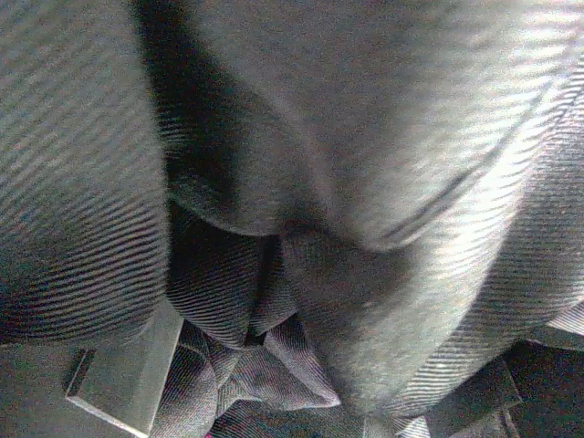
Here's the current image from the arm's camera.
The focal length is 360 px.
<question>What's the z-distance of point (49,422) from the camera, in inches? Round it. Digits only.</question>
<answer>3</answer>
